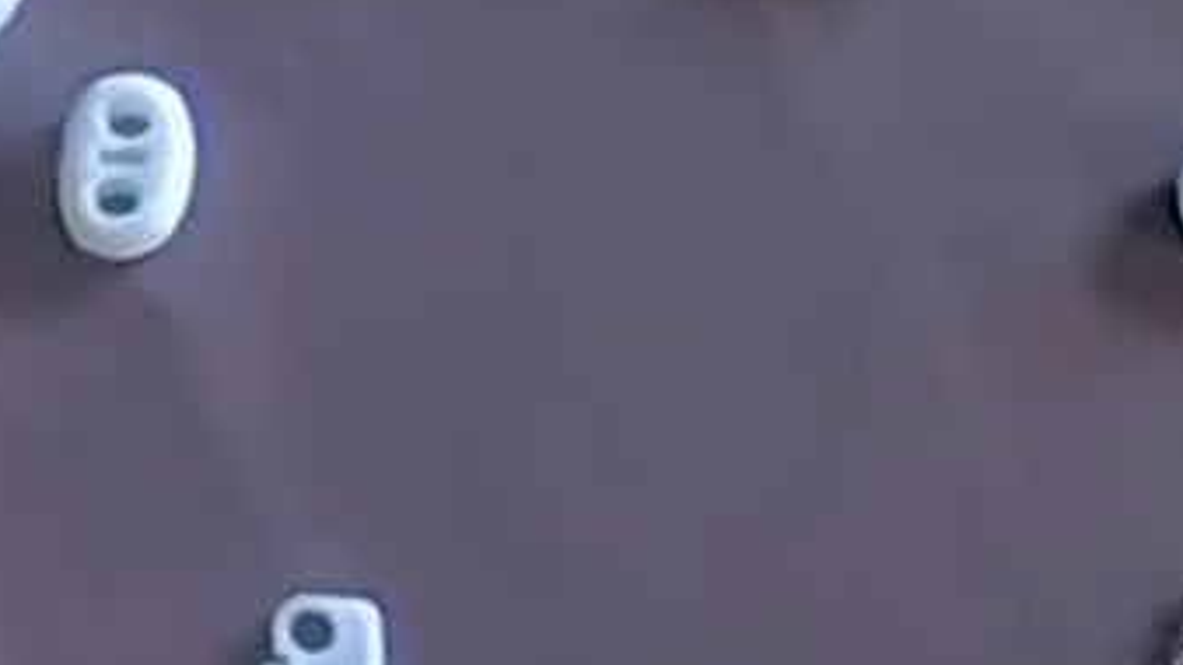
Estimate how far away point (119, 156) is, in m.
0.326
